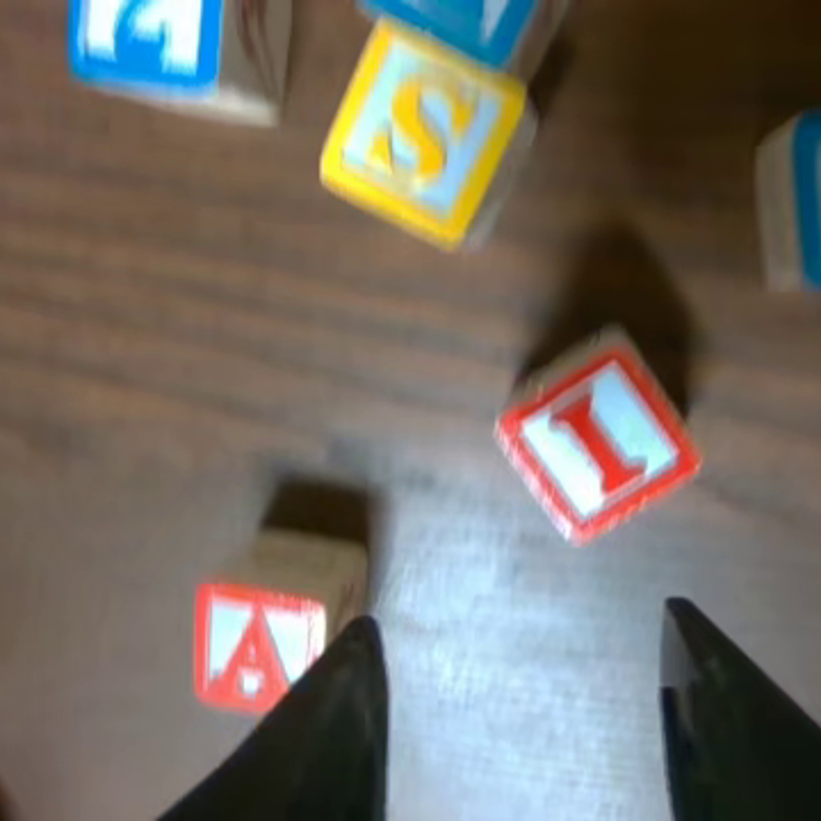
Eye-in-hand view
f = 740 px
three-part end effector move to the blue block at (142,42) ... left: 6.6cm, then up: 7.6cm, then forward: 7.8cm
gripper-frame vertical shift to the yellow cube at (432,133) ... up: 6.1cm
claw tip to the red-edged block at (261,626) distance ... 8.1cm
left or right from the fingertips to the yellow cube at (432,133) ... left
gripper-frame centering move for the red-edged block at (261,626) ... left: 5.2cm, then down: 3.7cm
